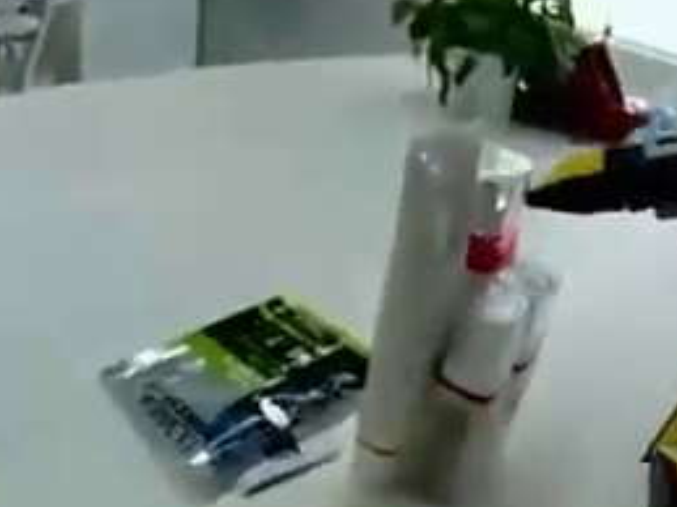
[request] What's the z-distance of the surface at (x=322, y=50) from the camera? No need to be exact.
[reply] About 307 centimetres.
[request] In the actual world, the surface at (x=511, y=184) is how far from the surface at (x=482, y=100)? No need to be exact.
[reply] Estimated: 82 centimetres.
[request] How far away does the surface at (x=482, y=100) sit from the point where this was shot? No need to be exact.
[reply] Estimated at 100 centimetres.
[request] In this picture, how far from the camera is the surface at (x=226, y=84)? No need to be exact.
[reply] It's roughly 109 centimetres from the lens.
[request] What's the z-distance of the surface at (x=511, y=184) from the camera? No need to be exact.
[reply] Estimated at 25 centimetres.
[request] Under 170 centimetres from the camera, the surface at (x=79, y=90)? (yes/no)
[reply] yes
